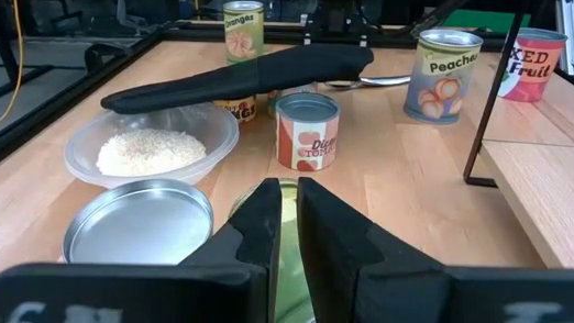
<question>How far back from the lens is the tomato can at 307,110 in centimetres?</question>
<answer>34.5</answer>
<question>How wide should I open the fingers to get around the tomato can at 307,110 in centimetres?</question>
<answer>5.8</answer>
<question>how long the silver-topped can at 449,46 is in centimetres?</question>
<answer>11.2</answer>
